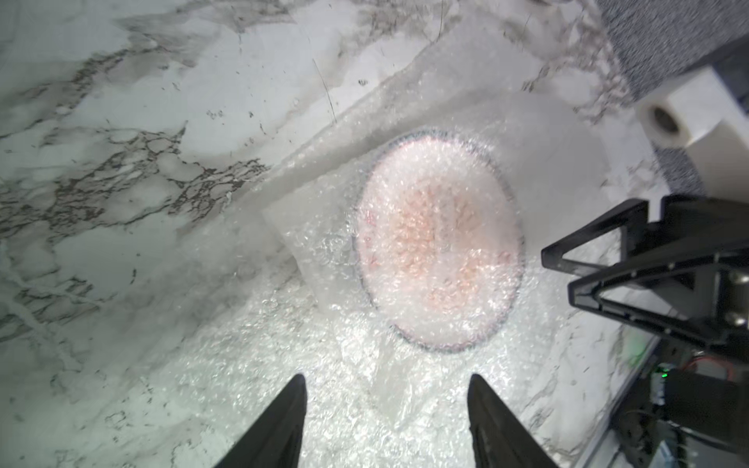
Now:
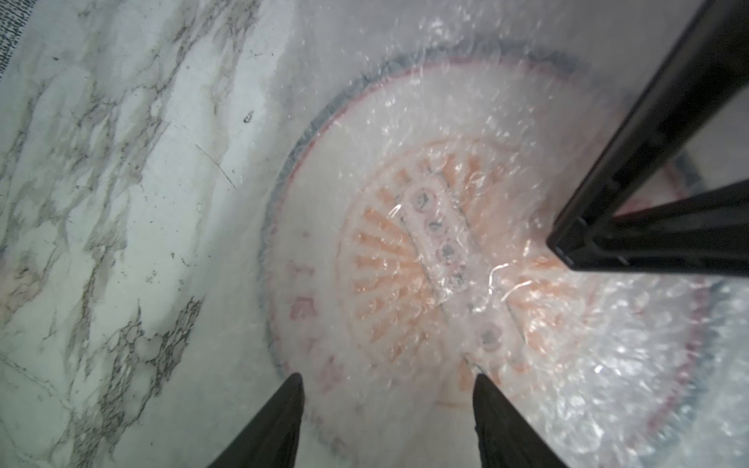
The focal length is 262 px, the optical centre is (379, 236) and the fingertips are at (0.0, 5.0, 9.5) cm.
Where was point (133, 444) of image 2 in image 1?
[103, 246]
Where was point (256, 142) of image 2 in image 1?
[362, 102]
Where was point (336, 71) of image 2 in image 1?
[427, 113]
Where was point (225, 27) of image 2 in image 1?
[370, 15]
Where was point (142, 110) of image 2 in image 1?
out of view
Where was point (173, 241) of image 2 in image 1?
[256, 105]
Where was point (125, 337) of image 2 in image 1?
[146, 142]
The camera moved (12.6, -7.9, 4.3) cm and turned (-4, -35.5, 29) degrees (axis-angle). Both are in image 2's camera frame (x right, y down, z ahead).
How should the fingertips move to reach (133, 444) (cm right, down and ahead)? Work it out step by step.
In image 1: (103, 246)
Lens distortion: small
With the camera's turn undone = (103, 246) rotated by (4, 35.5, -29) degrees = (346, 288)
Disparity in x = 346 - 133 = 213 px
Pixels from centre = 346 - 379 = -33 px
Depth = (focal length · move right - pixels from centre · move ahead) / disparity = (262 · 12.6 - (-33) · 4.3) / 213 = (3301.2 - (-141.9)) / 213 = 3443.1 / 213 = 16.2 cm
Right of the camera ≈ -15.3 cm
Down from the camera ≈ 12.1 cm
Offset = (right, down, depth) - fingertips = (-15.3, 12.1, 16.2) - (0.0, 5.0, 9.5) = (-15.3, 7.1, 6.7) cm
Between the fingers? no
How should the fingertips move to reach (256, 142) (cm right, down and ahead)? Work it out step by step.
In image 1: (362, 102)
Lens distortion: small
With the camera's turn undone = (362, 102) rotated by (4, 35.5, -29) degrees = (452, 52)
Disparity in x = 452 - 256 = 196 px
Pixels from centre = 452 - 379 = 73 px
Depth = (focal length · move right - pixels from centre · move ahead) / disparity = (262 · 12.6 - 73 · 4.3) / 196 = (3301.2 - 313.9) / 196 = 2987.3 / 196 = 15.2 cm
Right of the camera ≈ -7.2 cm
Down from the camera ≈ -5.1 cm
Offset = (right, down, depth) - fingertips = (-7.2, -5.1, 15.2) - (0.0, 5.0, 9.5) = (-7.2, -10.1, 5.7) cm
Between the fingers? no
